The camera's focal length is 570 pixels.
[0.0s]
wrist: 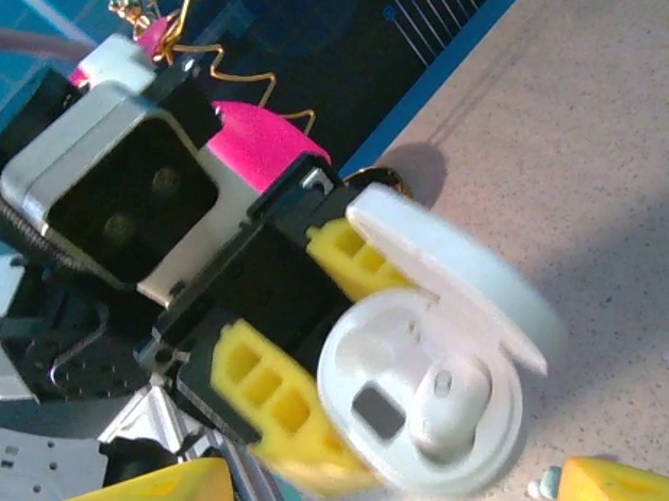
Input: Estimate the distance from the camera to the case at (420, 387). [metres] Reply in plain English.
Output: Roughly 0.127 metres from the viewpoint.
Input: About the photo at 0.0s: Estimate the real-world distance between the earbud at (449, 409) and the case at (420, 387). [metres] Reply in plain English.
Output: roughly 0.010 metres
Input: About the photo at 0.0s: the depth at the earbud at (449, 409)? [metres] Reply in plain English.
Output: Roughly 0.119 metres.
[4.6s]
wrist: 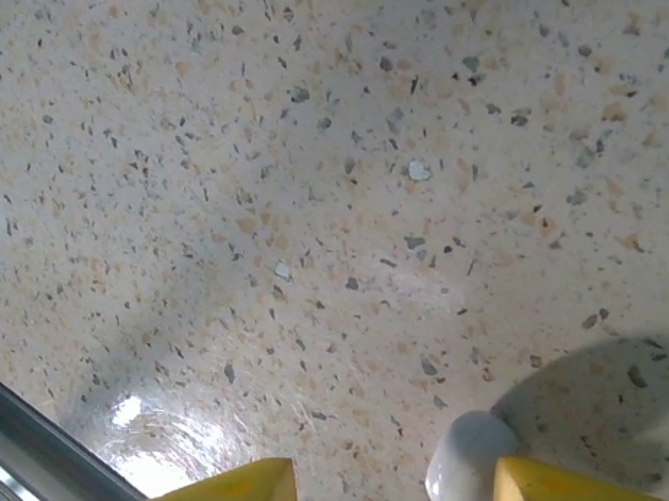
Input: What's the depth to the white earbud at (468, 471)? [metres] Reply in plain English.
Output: That's 0.100 metres.
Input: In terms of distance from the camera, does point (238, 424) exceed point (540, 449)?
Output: Yes.
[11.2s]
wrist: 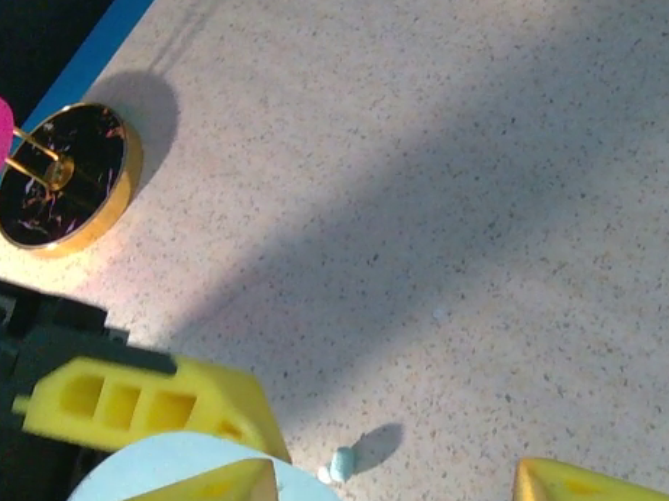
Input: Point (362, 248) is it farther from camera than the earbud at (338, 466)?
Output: Yes.
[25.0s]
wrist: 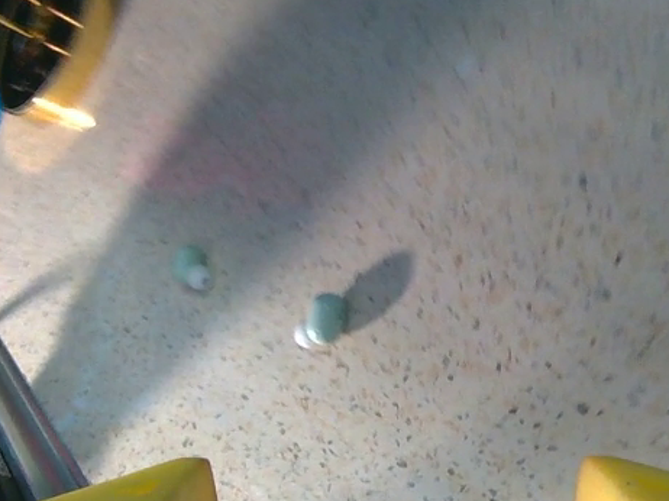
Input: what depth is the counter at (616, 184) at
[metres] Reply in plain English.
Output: I'd estimate 0.177 metres.
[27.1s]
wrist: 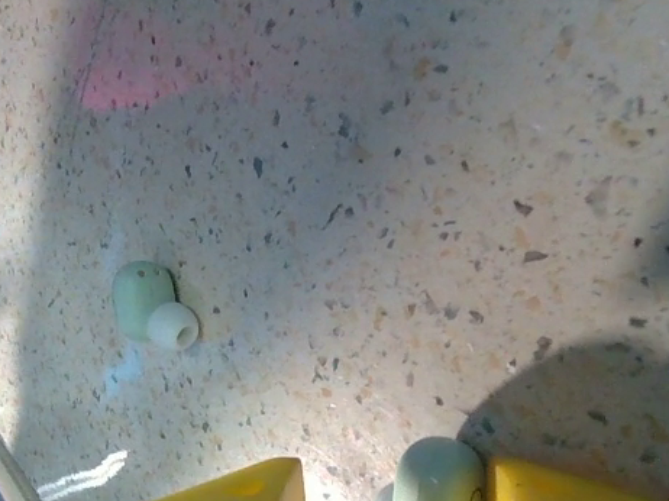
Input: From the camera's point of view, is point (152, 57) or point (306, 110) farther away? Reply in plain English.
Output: Point (152, 57), by depth.
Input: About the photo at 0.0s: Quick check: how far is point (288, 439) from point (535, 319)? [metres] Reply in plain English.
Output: roughly 0.076 metres
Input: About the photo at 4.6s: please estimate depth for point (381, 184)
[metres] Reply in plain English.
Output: It's about 0.109 metres away.
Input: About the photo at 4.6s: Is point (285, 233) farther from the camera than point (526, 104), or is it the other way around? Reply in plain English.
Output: The more distant is point (285, 233).
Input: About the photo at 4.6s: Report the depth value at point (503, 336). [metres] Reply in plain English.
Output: 0.101 metres from the camera.
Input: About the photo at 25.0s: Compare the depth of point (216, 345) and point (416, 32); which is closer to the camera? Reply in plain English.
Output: Going with point (416, 32).
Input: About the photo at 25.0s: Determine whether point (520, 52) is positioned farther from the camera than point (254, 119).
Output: No.
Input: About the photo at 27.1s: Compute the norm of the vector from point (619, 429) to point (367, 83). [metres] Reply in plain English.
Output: Close to 0.071 metres.
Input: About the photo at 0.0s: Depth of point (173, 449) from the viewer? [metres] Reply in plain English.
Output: Point (173, 449) sits about 0.674 metres away.
